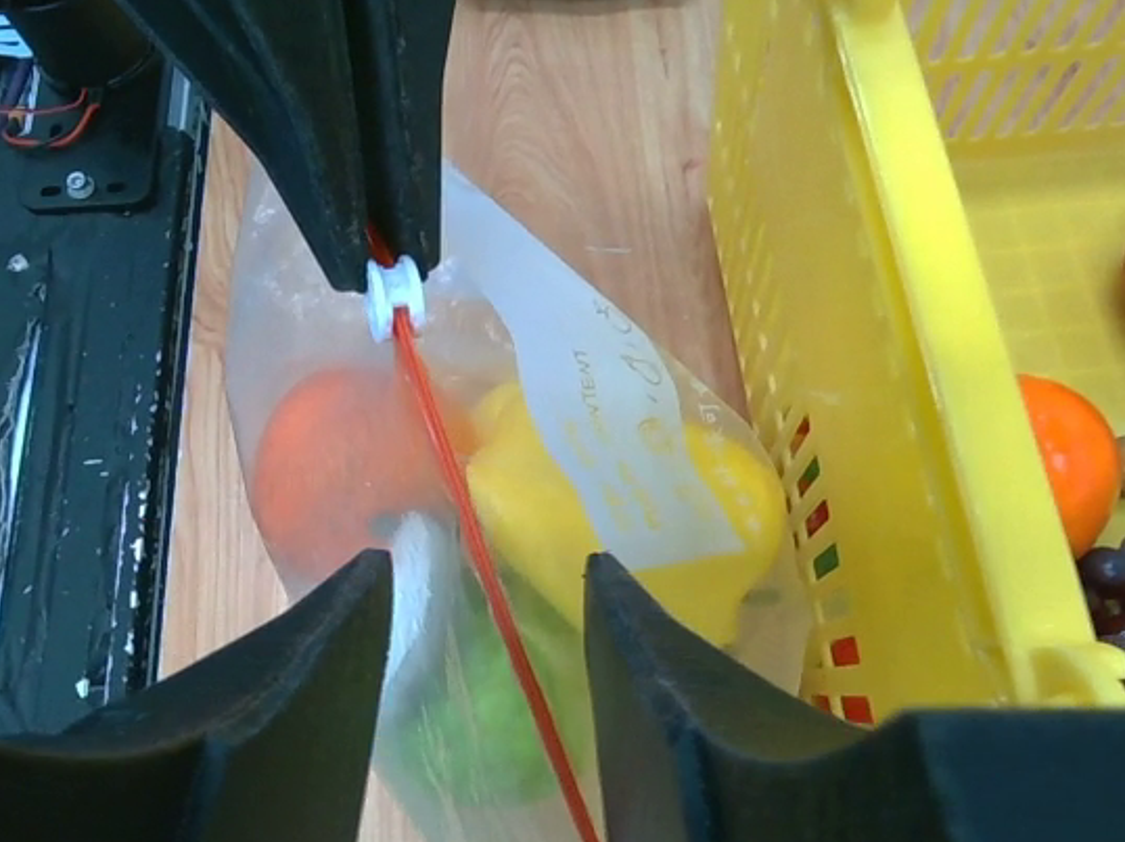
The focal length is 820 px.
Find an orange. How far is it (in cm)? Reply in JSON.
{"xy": [1077, 441], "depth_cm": 30.5}
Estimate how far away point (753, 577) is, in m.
0.214
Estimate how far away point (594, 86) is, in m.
0.443
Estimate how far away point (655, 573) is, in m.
0.188
